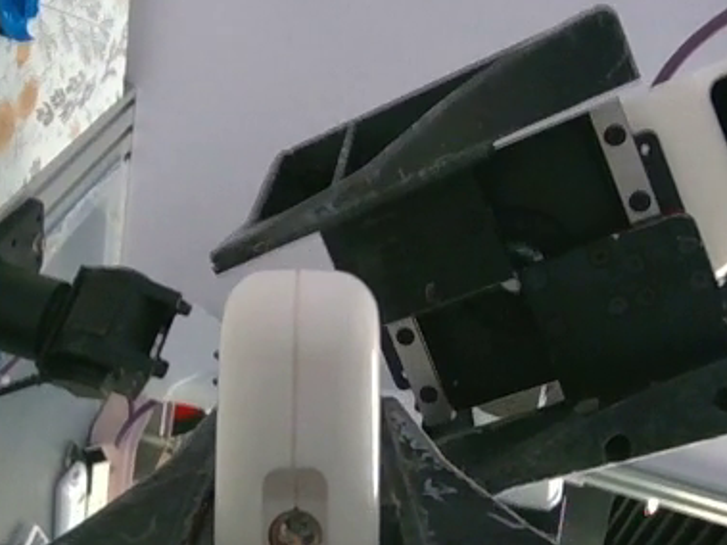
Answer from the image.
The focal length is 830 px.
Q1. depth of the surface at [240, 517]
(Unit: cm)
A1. ~7.9cm.

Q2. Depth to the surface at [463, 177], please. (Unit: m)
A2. ~0.237m.

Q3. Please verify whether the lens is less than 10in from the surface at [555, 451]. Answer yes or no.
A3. Yes.

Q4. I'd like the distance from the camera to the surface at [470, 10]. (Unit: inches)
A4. ~29.0in.

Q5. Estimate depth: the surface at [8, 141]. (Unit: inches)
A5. ~23.1in.

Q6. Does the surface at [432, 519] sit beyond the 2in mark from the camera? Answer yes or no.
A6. Yes.

